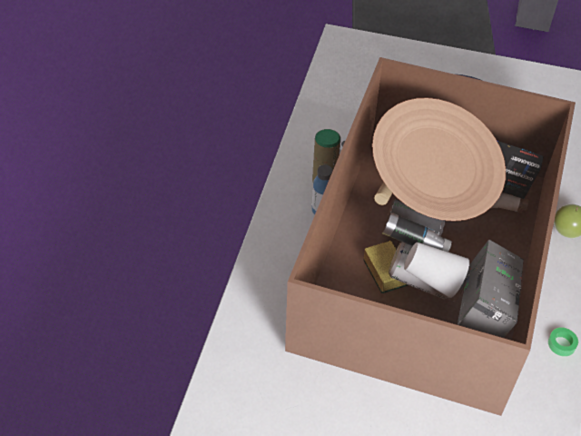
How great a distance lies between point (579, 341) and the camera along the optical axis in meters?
1.655

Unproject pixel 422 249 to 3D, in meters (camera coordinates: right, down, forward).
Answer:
(0.232, 0.055, 1.558)

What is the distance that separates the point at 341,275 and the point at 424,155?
28.2 centimetres

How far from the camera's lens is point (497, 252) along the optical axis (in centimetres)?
159.0

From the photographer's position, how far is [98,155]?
3.039m

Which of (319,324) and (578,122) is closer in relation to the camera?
(319,324)

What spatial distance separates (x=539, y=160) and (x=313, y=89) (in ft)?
1.916

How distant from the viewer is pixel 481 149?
1733mm

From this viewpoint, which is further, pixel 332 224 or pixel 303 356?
pixel 332 224

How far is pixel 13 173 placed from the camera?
2.979m

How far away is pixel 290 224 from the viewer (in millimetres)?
1818

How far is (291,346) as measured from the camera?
1.605m

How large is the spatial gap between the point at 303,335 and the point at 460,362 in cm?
27.8

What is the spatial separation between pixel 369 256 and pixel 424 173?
0.193 metres

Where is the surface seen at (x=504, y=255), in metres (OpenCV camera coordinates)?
(0.385, 0.068, 1.594)

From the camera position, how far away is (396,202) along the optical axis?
1.764 m

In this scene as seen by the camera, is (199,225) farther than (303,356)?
Yes

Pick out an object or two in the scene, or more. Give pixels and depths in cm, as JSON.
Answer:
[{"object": "can", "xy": [326, 150], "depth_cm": 178.6}]
